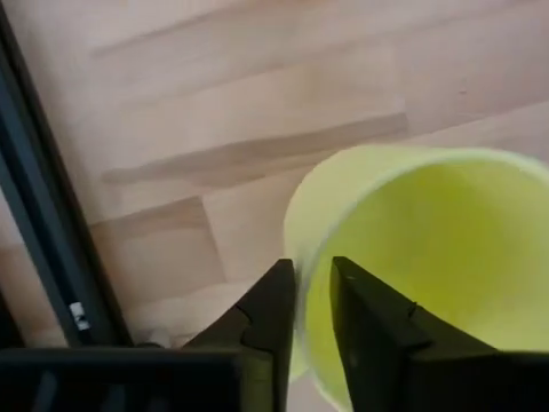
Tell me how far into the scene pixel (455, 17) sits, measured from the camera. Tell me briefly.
In camera coordinates, pixel (455, 17) has a depth of 17cm.
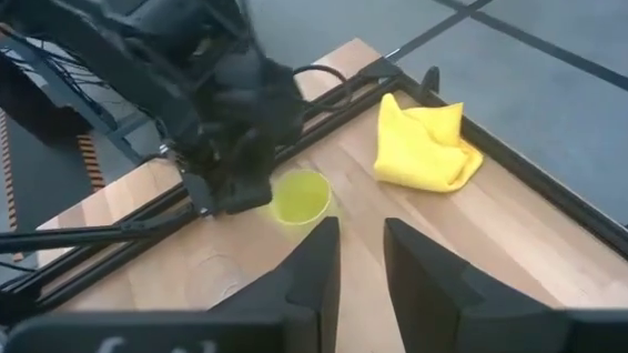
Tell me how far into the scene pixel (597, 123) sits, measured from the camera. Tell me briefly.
In camera coordinates, pixel (597, 123) has a depth of 150cm.
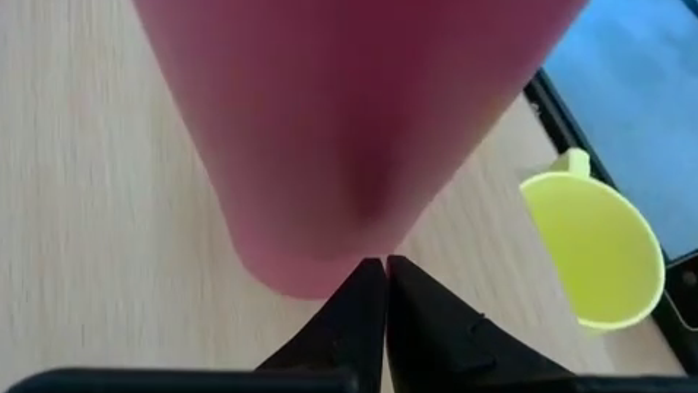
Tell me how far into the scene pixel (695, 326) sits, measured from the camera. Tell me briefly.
In camera coordinates, pixel (695, 326) has a depth of 30cm.
